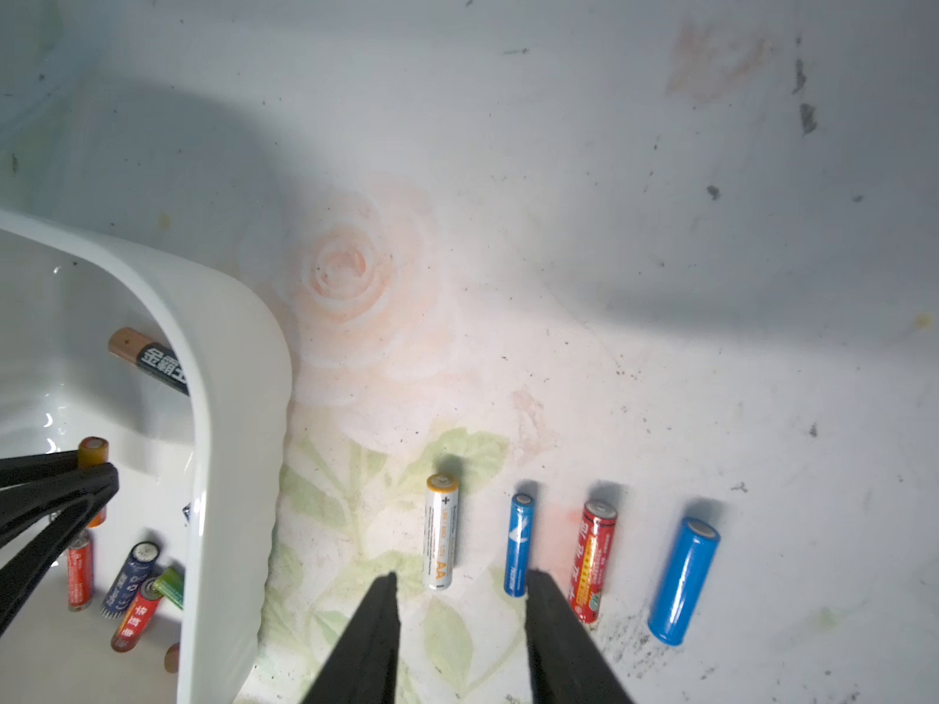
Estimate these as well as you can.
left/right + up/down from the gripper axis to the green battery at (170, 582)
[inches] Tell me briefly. Go 6.1 inches to the left and 4.3 inches down.
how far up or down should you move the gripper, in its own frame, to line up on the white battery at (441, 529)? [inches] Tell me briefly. You'd move 2.0 inches down.
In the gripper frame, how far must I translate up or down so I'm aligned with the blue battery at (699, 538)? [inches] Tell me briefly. The gripper should go 1.5 inches down.
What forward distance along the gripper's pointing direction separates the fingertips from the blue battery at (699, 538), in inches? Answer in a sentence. Counting only the direction the gripper points, the blue battery at (699, 538) is ahead of the jaw tips by 1.9 inches.
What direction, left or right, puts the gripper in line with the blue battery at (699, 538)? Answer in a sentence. The blue battery at (699, 538) is positioned to the gripper's right.
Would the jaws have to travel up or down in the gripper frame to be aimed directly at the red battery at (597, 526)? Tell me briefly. It's down.
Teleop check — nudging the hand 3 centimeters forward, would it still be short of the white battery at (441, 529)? Yes
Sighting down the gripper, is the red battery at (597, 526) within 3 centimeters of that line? No
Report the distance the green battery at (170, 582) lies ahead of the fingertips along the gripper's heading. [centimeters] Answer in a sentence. For the fingertips to be even with the green battery at (170, 582), the arm must advance 7.9 centimeters.
